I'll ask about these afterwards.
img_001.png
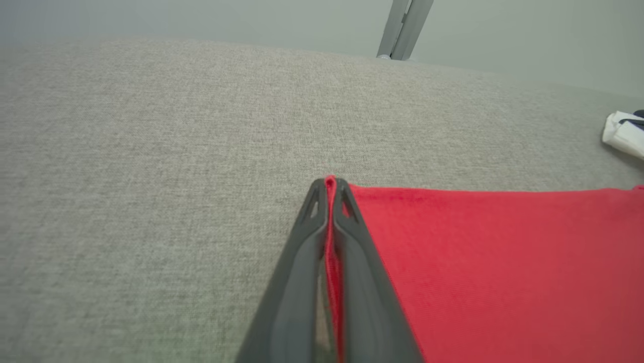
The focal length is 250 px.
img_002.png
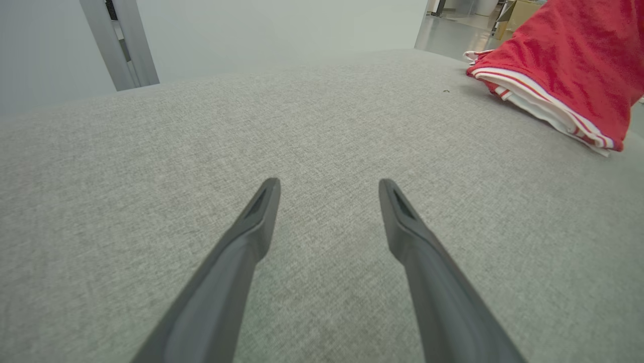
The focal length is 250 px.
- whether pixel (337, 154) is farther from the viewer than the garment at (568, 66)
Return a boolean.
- False
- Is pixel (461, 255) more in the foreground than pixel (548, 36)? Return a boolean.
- True
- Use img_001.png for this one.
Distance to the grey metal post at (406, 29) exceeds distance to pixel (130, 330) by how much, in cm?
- 42.3cm farther.
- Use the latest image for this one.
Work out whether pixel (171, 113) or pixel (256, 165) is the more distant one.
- Pixel (171, 113) is the farther one.
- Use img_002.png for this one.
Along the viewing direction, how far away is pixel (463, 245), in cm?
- I'd say 13.1cm.
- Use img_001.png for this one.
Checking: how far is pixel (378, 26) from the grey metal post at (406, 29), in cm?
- Somewhere around 6.3cm.
